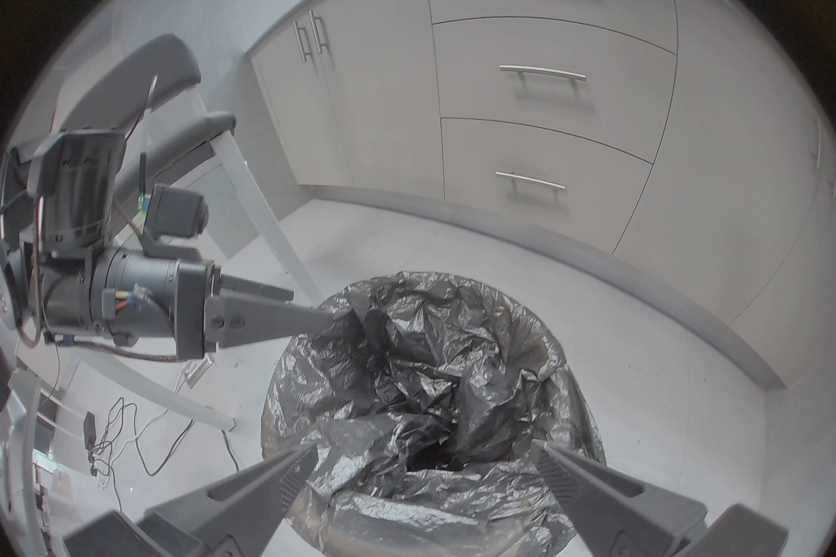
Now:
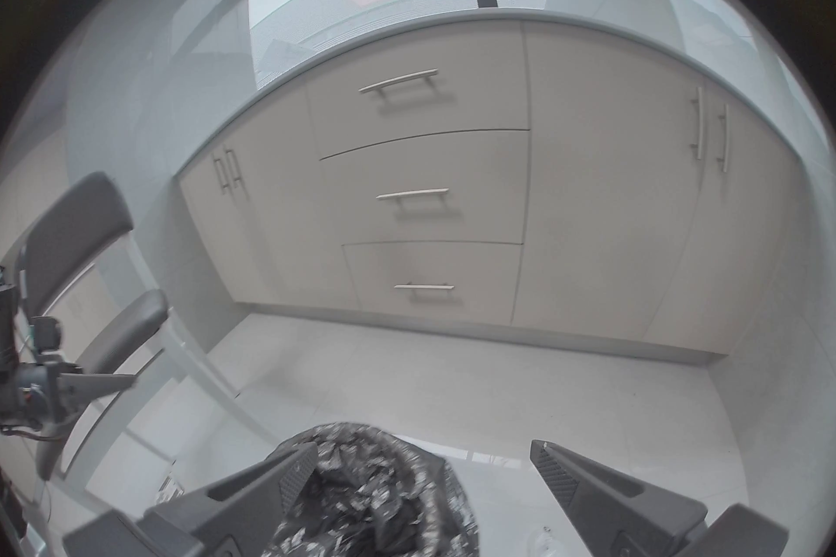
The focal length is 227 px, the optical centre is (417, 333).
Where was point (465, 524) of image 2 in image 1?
[595, 434]
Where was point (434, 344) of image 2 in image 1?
[517, 256]
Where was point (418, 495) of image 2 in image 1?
[548, 377]
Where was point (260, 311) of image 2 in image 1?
[323, 198]
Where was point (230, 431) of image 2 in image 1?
hidden
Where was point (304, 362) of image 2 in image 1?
[368, 248]
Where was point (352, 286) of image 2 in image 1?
[440, 168]
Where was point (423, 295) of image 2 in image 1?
[524, 192]
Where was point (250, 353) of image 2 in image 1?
[308, 235]
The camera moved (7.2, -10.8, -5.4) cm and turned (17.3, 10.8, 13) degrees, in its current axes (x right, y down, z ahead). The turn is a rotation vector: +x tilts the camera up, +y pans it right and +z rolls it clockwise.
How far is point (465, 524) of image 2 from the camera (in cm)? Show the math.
Match in image 1: (595, 434)
Lens distortion: too large to triangulate
Estimated depth ≈ 18.1 cm
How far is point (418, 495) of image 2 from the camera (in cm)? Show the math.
Match in image 1: (548, 377)
Lens distortion: too large to triangulate
Estimated depth ≈ 20.3 cm
